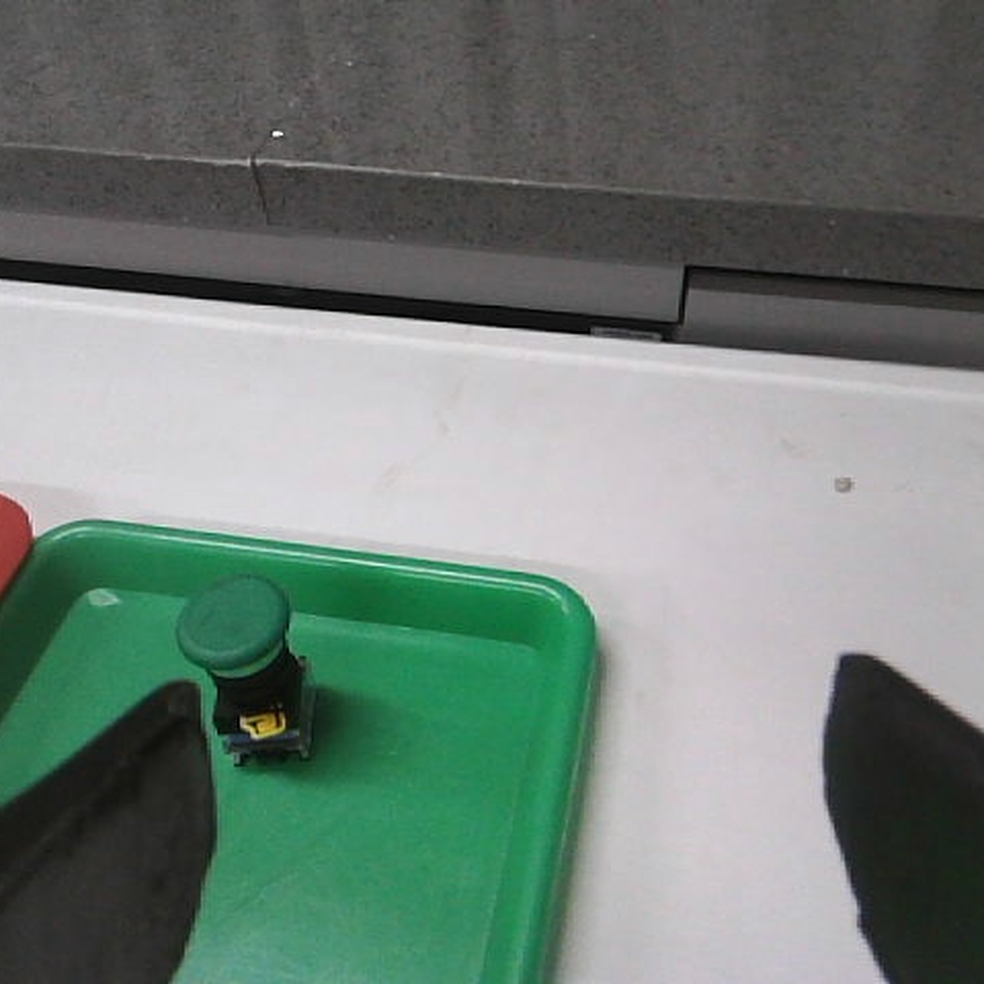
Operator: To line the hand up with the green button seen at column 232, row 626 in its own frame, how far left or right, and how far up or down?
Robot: 3.8 inches left; 3.9 inches down
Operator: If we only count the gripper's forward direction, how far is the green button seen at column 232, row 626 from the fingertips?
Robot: 8.1 inches
